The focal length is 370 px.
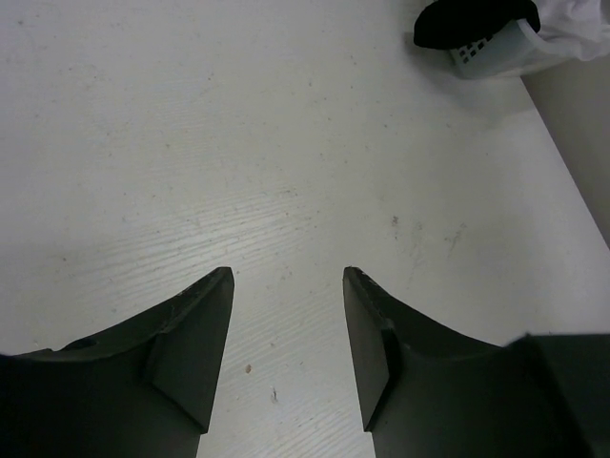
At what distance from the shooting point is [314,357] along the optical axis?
0.288 m

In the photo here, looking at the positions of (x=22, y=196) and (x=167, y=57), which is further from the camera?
(x=167, y=57)

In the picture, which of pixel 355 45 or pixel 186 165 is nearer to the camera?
pixel 186 165

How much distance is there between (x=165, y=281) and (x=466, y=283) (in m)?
0.300

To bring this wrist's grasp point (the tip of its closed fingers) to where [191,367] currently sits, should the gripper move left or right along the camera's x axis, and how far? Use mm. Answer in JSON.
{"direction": "left", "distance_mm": 24}

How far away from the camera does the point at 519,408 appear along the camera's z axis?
0.122 ft

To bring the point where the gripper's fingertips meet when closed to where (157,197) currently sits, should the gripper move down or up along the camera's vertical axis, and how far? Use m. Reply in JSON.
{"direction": "up", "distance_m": 0.044}

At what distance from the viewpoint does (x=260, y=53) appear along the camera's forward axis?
1.150 feet

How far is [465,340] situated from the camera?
7.5 centimetres

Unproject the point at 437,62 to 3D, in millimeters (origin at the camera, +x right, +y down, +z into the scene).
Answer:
(181, -223, 479)

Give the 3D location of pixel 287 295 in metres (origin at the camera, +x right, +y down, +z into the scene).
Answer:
(-0.008, 0.048, 0.292)

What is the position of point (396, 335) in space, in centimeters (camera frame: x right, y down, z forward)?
(2.1, 2.2, 7.9)

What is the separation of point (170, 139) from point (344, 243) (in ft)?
0.552

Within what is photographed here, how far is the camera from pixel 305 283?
0.303 meters

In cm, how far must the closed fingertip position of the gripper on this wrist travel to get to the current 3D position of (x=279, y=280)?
14.5

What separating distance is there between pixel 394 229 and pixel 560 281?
0.269m

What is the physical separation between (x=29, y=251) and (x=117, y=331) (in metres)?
0.186

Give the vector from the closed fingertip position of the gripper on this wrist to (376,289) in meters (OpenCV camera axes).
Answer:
(0.029, 0.000, -0.036)

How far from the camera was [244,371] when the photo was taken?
0.261 m

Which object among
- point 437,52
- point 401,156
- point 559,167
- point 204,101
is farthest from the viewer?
point 559,167

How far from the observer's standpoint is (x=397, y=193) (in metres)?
0.379

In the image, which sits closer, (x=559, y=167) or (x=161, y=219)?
(x=161, y=219)

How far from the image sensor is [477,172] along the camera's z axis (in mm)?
452

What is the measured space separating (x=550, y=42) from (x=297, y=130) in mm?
325

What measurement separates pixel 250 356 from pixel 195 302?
0.175 meters

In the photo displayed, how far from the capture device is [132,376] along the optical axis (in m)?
0.065

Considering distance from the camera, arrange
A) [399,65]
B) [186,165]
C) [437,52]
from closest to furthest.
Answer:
[186,165]
[399,65]
[437,52]
